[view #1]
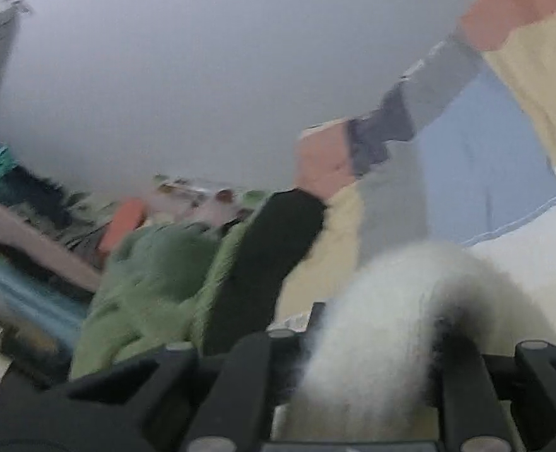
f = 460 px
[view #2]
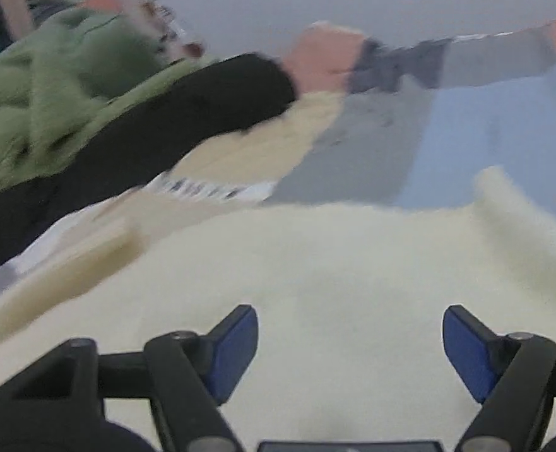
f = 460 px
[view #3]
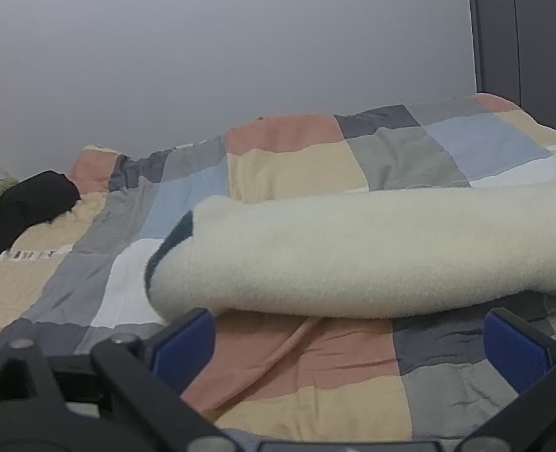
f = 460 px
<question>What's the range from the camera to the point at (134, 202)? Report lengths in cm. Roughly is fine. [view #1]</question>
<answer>234 centimetres</answer>
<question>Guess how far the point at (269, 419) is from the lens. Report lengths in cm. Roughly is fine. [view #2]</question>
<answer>22 centimetres</answer>
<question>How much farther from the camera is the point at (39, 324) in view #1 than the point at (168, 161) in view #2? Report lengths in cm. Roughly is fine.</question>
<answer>100 centimetres</answer>
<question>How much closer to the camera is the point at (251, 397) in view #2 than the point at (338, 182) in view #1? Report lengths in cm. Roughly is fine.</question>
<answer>55 centimetres</answer>
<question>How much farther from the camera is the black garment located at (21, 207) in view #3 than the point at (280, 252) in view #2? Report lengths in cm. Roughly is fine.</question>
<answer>58 centimetres</answer>
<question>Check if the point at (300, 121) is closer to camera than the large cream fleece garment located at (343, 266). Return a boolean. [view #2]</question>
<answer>false</answer>
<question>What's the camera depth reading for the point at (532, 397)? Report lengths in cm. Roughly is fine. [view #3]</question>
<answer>6 centimetres</answer>
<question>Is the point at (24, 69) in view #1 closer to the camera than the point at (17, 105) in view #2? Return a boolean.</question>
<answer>false</answer>
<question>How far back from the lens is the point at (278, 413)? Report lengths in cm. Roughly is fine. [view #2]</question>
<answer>22 centimetres</answer>
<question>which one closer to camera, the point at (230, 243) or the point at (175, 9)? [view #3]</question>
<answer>the point at (230, 243)</answer>
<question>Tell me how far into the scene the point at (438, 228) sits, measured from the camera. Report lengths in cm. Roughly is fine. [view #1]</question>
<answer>49 centimetres</answer>
